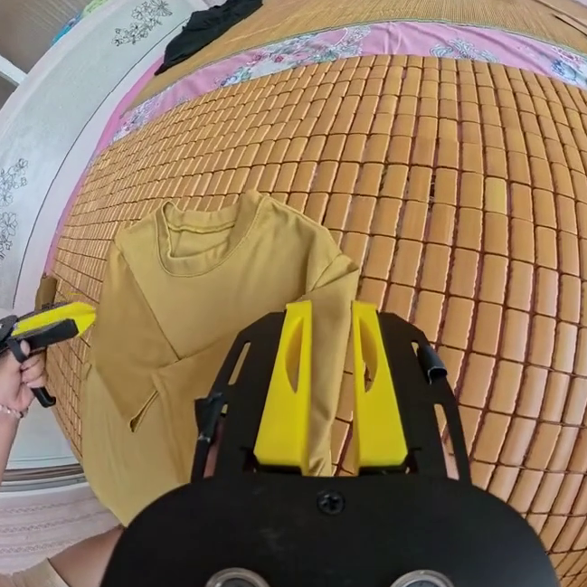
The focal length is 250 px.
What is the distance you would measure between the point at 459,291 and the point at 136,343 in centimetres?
37.8

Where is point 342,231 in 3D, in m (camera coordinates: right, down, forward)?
(0.042, -0.056, 0.219)

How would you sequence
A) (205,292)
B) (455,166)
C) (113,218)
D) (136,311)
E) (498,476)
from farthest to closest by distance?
(113,218), (136,311), (205,292), (455,166), (498,476)

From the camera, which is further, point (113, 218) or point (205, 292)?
point (113, 218)

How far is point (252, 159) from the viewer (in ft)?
0.976

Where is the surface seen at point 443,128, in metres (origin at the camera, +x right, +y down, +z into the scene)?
(0.146, -0.172, 0.197)

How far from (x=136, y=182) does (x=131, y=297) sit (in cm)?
26.2

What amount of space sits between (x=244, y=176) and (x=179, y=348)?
0.707 ft

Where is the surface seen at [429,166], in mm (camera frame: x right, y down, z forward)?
(121, -119, 195)

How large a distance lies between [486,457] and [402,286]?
147 millimetres

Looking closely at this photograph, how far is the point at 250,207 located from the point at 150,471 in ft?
1.128

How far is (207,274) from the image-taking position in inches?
10.90

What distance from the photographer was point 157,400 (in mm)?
270

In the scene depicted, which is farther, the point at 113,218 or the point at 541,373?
the point at 113,218

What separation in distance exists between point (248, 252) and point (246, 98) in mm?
315

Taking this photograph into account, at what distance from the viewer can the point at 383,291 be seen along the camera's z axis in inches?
7.42

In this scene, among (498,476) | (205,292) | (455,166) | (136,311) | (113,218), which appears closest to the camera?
(498,476)

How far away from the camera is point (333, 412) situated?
180 mm

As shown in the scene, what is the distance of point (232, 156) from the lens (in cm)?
31.5

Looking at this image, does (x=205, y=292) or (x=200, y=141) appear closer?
(x=205, y=292)

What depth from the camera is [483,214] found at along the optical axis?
0.165 meters

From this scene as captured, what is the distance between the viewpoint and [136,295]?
33.5cm

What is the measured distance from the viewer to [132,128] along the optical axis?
62.8cm
